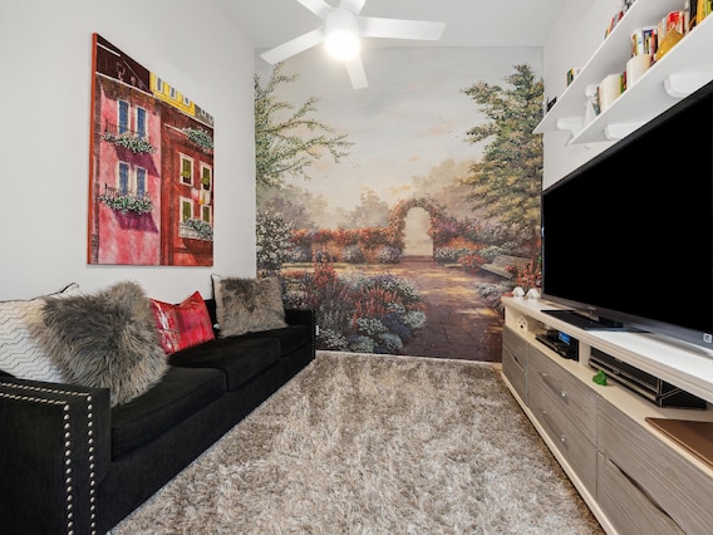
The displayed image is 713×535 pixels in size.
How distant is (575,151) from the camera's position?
2591mm

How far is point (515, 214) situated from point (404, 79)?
5.87 feet

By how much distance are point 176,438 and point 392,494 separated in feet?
3.23

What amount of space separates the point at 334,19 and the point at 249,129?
1.90 meters

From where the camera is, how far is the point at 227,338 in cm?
267

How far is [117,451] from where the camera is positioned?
1.28m

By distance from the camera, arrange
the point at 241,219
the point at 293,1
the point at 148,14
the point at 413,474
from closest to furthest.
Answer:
the point at 413,474, the point at 148,14, the point at 293,1, the point at 241,219

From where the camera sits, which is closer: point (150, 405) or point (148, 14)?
point (150, 405)

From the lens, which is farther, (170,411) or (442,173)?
(442,173)

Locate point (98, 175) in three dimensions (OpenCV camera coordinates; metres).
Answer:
(-1.48, -0.53, 2.04)

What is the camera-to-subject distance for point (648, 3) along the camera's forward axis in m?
1.40

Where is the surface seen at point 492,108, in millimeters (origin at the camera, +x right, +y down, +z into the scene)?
(1368, -1587, 3398)

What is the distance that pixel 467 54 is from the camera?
344 cm

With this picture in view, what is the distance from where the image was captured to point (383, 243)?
3644 millimetres

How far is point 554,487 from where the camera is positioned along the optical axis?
4.87 feet

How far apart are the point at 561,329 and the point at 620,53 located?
1427mm

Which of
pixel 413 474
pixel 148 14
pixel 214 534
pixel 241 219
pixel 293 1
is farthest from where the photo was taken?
pixel 241 219

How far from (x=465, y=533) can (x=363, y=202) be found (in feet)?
9.74

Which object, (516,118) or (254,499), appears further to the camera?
(516,118)

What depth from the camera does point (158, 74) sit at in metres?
2.52

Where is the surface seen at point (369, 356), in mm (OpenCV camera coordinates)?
(146, 932, 3622)

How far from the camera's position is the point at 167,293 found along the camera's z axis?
8.62 ft

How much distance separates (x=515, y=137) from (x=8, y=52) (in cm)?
362
